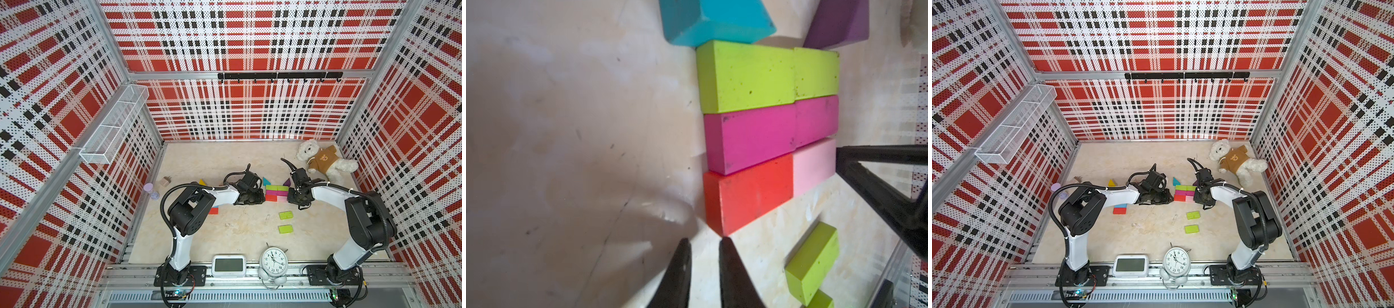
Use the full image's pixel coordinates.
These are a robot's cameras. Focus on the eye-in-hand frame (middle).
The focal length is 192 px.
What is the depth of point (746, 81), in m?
0.093
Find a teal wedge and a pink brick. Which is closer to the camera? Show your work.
Teal wedge: at (712, 7), depth ≈ 6.3 cm
Pink brick: at (812, 166), depth ≈ 13.7 cm
Compare the depths: 6.3 < 13.7
Answer: teal wedge
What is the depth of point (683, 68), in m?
0.090
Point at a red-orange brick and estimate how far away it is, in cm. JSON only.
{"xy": [747, 193], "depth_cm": 10.2}
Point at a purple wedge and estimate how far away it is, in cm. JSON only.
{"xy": [838, 16], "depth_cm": 13.1}
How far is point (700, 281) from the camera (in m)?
0.109
